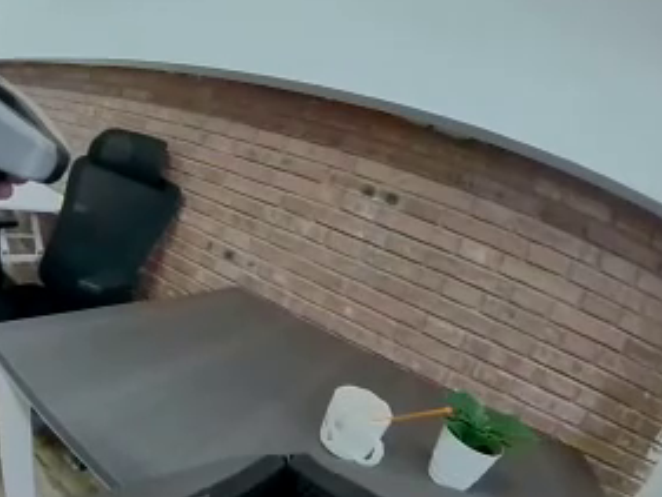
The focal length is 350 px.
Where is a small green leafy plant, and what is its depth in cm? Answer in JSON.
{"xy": [481, 429], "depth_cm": 51.3}
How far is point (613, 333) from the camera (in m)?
0.774
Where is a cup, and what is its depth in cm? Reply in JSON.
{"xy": [356, 418], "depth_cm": 52.0}
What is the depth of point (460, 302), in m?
0.940
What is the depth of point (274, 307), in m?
1.131
